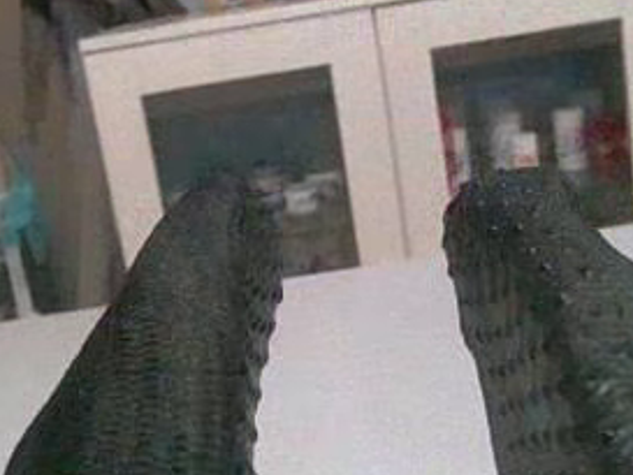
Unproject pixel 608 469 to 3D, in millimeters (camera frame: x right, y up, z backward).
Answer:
(19, -15, -63)

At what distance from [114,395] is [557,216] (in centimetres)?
4.2

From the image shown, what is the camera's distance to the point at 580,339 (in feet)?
0.229

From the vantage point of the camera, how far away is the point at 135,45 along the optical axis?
1.042 meters

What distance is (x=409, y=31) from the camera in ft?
3.505

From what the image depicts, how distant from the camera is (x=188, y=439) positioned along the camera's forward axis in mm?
64

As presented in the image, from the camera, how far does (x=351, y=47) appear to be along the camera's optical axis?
1067 mm

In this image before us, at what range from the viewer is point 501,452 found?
87mm

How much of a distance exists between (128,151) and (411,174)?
0.331 metres

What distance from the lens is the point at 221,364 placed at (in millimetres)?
69

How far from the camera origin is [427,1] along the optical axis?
1062 millimetres

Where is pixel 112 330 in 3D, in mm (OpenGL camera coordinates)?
(-16, -7, -72)

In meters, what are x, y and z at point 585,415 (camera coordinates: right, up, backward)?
(0.018, -0.012, -0.066)

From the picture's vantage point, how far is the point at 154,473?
62 mm
